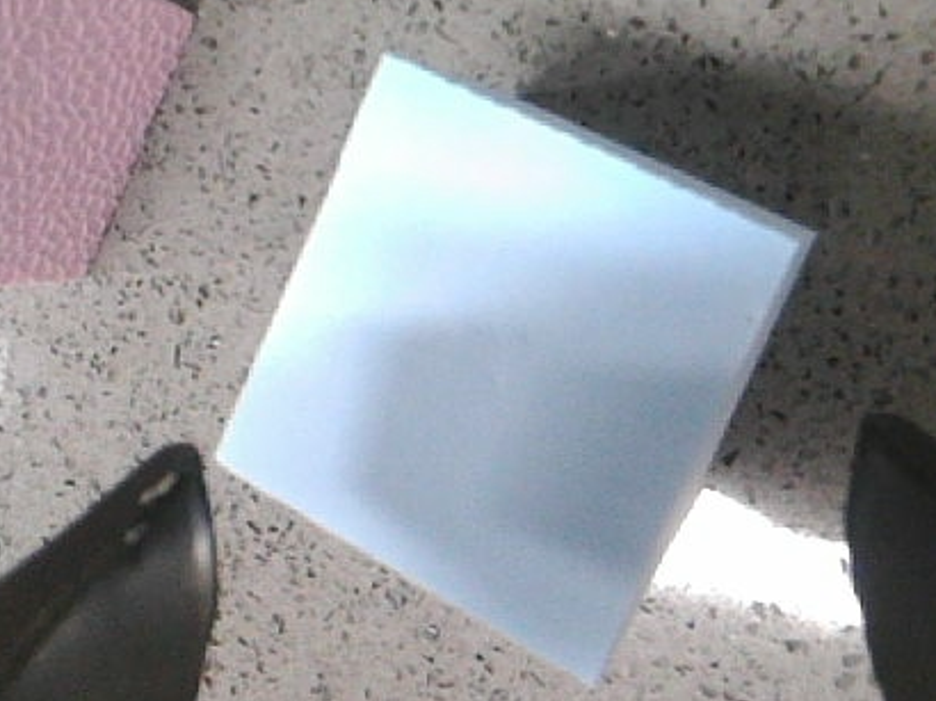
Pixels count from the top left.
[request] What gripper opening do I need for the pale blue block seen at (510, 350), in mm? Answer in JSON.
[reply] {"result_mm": 58}
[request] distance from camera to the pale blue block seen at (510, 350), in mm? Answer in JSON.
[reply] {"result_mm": 139}
